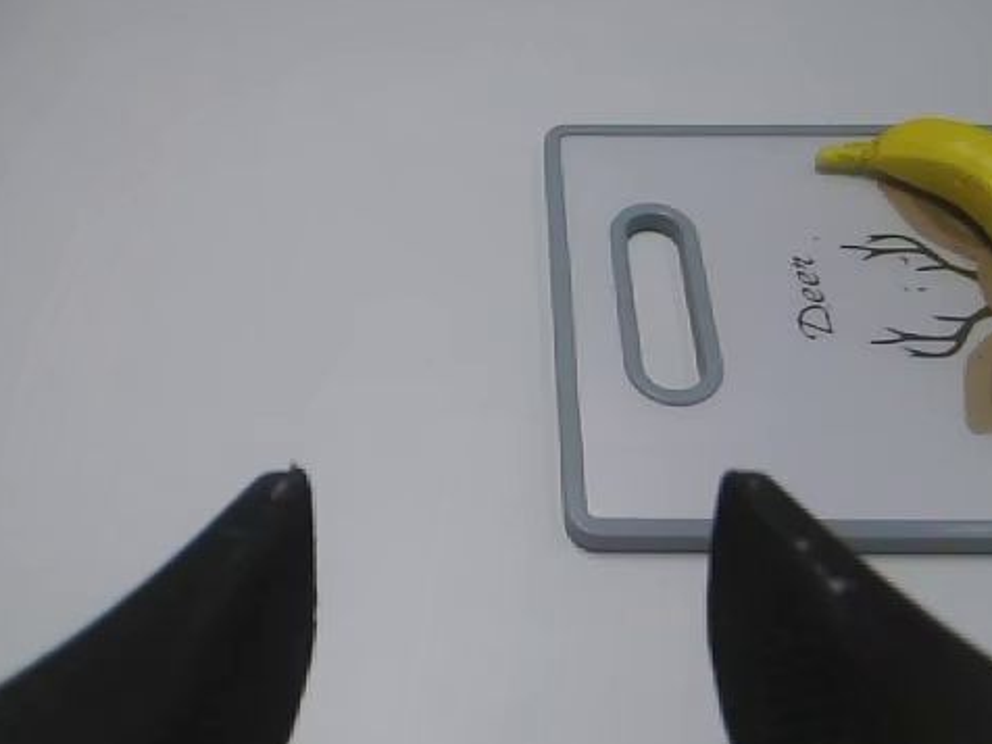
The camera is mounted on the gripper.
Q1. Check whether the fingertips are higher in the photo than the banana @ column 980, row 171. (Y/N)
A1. N.

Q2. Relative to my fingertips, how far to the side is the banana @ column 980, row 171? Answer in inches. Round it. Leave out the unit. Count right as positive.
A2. 8

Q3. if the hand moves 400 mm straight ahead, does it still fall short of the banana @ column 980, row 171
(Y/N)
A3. N.

